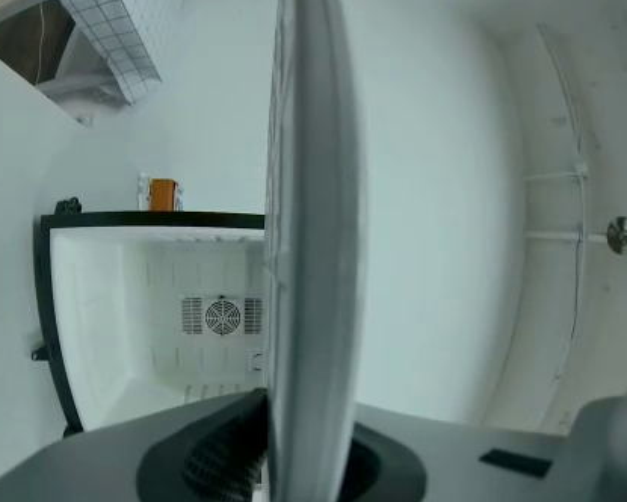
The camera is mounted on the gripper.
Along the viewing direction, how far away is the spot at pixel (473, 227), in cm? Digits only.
125.7

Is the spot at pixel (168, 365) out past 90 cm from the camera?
Nope.

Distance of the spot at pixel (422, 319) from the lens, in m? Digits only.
1.149

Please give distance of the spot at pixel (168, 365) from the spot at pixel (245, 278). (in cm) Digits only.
29.5

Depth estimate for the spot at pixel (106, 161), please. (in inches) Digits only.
27.3

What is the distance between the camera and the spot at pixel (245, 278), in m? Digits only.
0.504

